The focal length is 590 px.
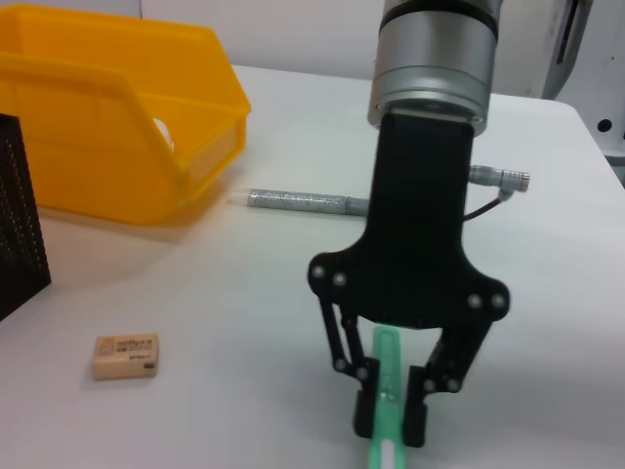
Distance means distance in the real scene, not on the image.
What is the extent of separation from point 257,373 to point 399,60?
178 mm

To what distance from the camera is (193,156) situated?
420 mm

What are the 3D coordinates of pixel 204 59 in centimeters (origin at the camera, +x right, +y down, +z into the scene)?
(-8.3, -14.7, 49.4)

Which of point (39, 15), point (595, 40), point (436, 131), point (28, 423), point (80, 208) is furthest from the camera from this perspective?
point (595, 40)

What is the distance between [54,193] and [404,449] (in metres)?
0.317

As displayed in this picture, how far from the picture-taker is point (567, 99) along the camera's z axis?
1.965m

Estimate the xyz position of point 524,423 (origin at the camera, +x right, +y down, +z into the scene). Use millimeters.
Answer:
(113, 96, 309)

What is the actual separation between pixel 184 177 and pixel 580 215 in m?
0.335

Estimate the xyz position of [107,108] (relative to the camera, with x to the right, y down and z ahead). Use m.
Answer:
(-0.128, -0.083, 0.389)

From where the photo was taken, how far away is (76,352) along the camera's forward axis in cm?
32.9

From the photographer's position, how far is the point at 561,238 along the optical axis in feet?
1.559

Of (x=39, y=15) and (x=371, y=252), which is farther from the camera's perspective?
(x=39, y=15)

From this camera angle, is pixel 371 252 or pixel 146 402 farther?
pixel 146 402

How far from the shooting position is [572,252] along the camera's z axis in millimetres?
459

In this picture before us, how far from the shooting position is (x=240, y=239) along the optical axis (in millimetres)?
439

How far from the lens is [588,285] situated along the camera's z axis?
0.422 meters

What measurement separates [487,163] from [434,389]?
37.7 centimetres

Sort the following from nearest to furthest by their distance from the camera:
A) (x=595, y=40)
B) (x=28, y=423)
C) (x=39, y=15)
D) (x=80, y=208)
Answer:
(x=28, y=423), (x=80, y=208), (x=39, y=15), (x=595, y=40)

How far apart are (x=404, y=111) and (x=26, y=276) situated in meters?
0.245

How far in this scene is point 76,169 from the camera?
1.396 feet

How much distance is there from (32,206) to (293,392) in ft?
0.606

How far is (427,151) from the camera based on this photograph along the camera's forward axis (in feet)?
0.817

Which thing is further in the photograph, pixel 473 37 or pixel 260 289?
pixel 260 289
